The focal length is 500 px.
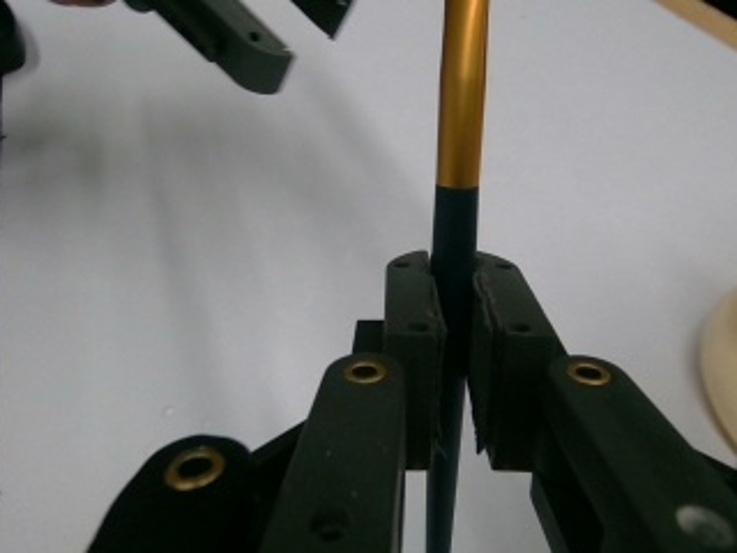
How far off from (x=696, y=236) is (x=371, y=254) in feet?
0.54

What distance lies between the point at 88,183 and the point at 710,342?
292mm

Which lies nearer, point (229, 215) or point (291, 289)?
point (291, 289)

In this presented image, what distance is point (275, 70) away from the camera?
15.7cm

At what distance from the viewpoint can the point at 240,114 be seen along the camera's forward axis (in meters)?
0.30

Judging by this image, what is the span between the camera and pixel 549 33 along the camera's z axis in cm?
37.3

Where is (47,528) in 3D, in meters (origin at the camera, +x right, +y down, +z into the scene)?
(-0.100, 0.079, 0.164)

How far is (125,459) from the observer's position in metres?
0.18

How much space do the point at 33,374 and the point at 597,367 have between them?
0.20 meters

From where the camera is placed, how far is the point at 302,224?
0.24 metres

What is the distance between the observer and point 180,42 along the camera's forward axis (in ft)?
1.14

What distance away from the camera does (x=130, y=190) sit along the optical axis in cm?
25.9

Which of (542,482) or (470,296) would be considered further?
(470,296)

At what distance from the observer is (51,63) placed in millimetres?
328

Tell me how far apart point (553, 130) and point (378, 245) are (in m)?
0.14

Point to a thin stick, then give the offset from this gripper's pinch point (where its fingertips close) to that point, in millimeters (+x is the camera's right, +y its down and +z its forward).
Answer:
(464, 104), offset (0, -37, -25)

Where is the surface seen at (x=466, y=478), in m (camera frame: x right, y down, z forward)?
(0.034, 0.069, 0.169)

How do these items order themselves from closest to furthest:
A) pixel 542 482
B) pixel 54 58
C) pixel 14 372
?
1. pixel 542 482
2. pixel 14 372
3. pixel 54 58
